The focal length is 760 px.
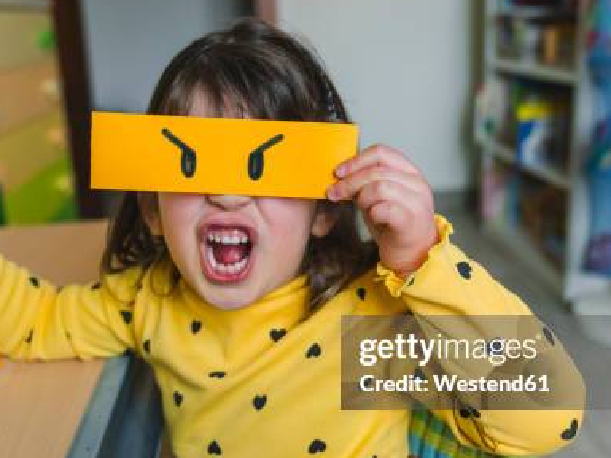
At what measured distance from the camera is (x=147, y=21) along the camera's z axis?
4.34 m

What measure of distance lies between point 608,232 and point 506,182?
0.88m

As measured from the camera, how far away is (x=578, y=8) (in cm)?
224

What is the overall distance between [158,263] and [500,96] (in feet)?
8.06

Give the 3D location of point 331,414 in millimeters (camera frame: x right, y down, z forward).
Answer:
(23, 160, 659)

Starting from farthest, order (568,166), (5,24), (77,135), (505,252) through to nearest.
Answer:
(77,135) → (505,252) → (568,166) → (5,24)

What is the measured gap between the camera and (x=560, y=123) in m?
2.45

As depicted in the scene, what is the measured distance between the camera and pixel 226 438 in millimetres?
674

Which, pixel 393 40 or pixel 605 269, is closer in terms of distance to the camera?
pixel 605 269

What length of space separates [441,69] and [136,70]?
1.94m

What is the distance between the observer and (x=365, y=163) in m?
0.52

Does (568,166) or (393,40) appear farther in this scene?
(393,40)

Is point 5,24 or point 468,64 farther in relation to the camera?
point 468,64

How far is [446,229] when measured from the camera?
0.54m

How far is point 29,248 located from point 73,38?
2.94m

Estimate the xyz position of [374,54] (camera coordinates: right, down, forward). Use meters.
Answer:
(0.29, -0.73, 3.25)

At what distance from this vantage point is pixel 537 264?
258 centimetres

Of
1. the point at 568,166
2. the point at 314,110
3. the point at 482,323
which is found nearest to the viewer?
the point at 482,323

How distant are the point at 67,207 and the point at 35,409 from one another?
6.41 ft

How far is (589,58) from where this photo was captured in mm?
1994

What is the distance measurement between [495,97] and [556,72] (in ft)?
2.25

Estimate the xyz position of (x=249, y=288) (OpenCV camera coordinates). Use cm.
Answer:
(-5, 5, 62)

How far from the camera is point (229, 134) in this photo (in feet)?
1.74
